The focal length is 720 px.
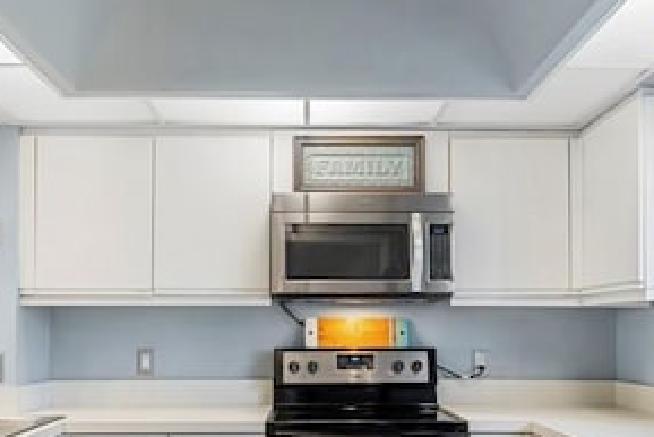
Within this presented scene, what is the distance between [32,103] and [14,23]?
624mm

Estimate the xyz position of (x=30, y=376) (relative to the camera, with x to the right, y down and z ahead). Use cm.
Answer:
(-126, 68, 296)

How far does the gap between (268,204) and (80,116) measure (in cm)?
82

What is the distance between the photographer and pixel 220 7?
2.79 meters

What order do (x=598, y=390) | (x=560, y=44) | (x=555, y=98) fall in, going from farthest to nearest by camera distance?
(x=598, y=390) > (x=555, y=98) > (x=560, y=44)

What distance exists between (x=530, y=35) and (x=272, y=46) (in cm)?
92

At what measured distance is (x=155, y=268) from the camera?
9.76ft

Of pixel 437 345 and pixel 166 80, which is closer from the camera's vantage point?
pixel 166 80

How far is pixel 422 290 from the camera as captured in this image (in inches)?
113

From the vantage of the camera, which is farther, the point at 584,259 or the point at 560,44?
the point at 584,259

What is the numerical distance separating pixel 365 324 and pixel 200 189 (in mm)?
927

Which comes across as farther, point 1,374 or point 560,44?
point 1,374

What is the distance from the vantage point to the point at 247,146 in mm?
3056

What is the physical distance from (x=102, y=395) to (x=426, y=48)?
2021 millimetres

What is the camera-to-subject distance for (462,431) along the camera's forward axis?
8.53 ft

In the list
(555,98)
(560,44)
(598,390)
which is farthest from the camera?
(598,390)

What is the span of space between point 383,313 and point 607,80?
1.31 meters

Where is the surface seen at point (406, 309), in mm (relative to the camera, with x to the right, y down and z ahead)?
(358, 418, 3237)

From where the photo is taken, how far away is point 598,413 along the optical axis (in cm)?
293

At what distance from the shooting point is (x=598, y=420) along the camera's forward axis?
2689 mm

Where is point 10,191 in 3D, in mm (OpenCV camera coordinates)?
(-1297, -101, 2953)

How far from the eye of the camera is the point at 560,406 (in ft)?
10.4

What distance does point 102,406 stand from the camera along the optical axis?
10.2ft
